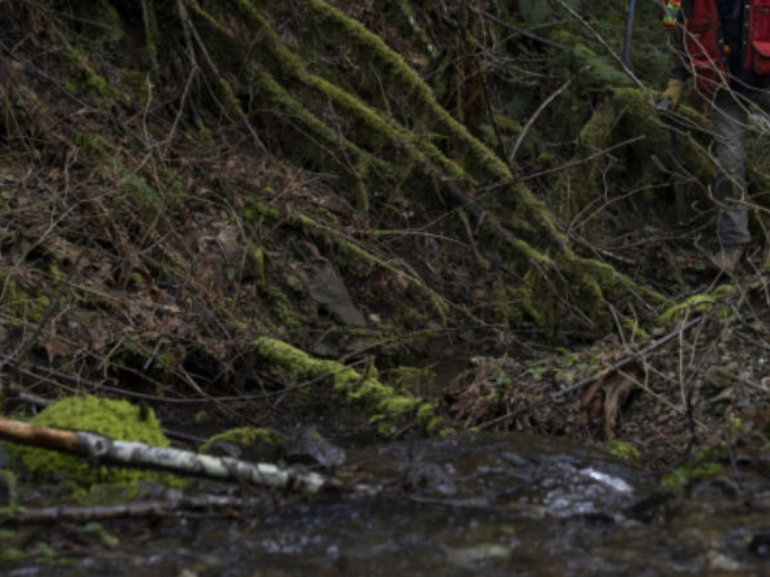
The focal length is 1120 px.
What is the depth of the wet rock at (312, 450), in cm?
452.3
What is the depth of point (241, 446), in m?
4.55
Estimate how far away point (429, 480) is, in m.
4.13
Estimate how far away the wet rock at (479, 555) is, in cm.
338.3
